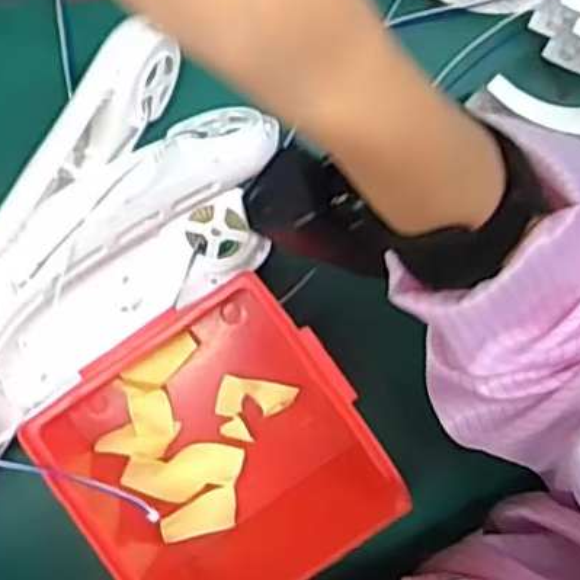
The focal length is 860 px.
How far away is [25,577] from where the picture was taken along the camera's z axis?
1.451ft

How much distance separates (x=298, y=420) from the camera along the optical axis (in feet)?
1.407

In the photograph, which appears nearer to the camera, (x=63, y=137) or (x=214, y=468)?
(x=63, y=137)

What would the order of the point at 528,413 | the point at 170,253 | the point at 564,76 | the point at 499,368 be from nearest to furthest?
1. the point at 499,368
2. the point at 528,413
3. the point at 170,253
4. the point at 564,76

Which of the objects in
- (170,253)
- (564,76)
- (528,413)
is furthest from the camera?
(564,76)

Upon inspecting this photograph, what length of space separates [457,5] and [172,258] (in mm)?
190

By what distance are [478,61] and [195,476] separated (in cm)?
25.0

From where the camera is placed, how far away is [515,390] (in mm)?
339

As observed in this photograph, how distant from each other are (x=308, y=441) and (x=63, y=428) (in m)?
0.121

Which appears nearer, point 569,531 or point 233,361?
point 569,531

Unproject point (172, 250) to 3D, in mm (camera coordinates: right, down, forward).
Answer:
(-54, -18, 395)

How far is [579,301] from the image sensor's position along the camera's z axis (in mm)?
315

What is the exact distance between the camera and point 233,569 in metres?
0.411

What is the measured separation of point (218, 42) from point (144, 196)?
193 mm

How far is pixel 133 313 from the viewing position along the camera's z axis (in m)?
0.388

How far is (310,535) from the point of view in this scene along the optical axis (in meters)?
0.407

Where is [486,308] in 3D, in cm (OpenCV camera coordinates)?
(6.7, 0.7, 29.4)

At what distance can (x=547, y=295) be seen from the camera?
304 millimetres

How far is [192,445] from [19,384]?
3.68 inches

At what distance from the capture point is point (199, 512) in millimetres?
424

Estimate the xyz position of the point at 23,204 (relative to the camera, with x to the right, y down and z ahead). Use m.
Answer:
(-0.115, -0.037, 0.372)

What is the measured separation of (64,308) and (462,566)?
213mm

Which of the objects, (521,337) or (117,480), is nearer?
(521,337)
